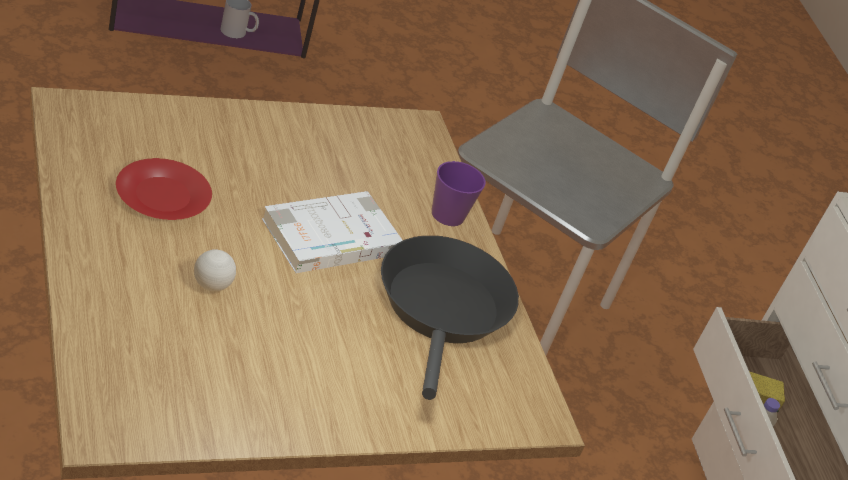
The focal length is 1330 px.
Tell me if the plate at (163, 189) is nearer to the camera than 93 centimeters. no
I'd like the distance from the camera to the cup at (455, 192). Roughly 235 centimeters.
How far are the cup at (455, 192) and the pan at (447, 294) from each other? Looks like 20 centimeters.
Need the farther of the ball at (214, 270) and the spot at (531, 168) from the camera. It would be the spot at (531, 168).
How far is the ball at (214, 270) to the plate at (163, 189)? About 26 centimeters.
